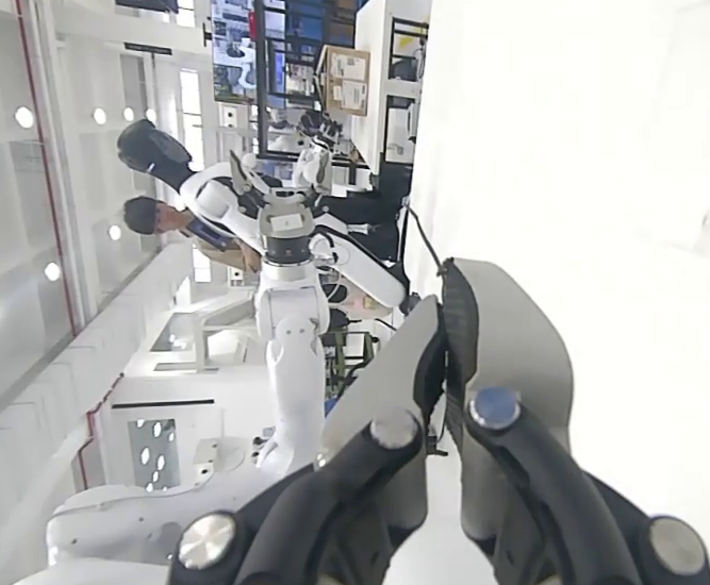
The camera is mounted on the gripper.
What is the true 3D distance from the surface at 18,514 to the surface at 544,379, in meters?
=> Roughly 5.864m.
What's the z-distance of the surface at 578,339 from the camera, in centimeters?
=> Roughly 30.3cm.
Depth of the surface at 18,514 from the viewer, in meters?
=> Roughly 4.808m.
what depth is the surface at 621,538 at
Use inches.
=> Roughly 2.4in.
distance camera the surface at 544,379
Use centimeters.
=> Roughly 8.7cm.
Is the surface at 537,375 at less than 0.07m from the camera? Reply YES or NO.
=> NO.
